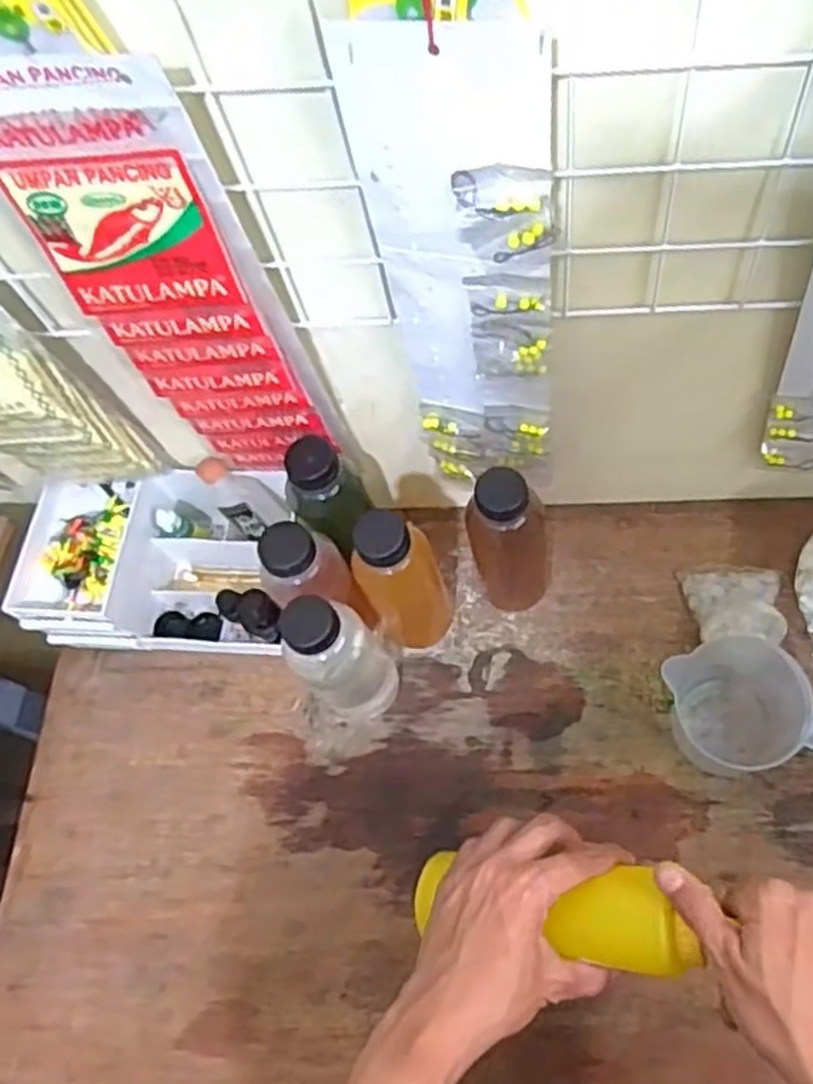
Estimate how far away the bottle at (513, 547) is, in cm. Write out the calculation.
Endpoints: (497, 466), (520, 612)
True span ≈ 12.6 cm
Span in pixels = sqrt((520 - 497)^2 + (612 - 466)^2) = 148 px
Focal length ≈ 810 px
Depth = focal length * true span / span in pixels = 810 * 12.6 / 148 = 69.0 cm
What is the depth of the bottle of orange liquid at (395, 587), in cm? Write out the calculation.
Endpoints: (367, 510), (435, 644)
True span ≈ 12.5 cm
Span in pixels = sqrt((435 - 367)^2 + (644 - 510)^2) = 150 px
Depth = focal length * true span / span in pixels = 810 * 12.5 / 150 = 67.5 cm
